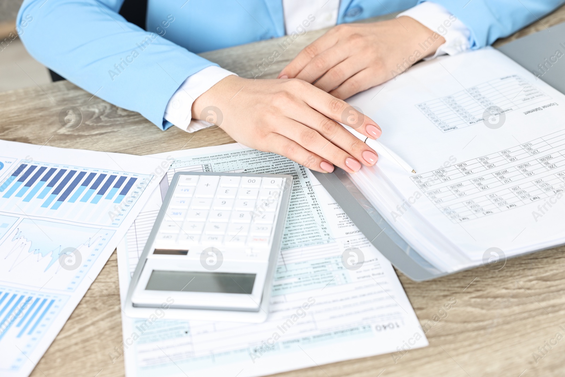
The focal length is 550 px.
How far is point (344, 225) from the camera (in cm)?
55.2
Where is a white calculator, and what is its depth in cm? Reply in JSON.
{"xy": [212, 247], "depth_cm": 51.8}
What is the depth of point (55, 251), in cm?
54.5
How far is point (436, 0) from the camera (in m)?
0.775
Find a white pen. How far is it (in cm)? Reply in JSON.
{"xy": [380, 148], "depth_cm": 59.0}
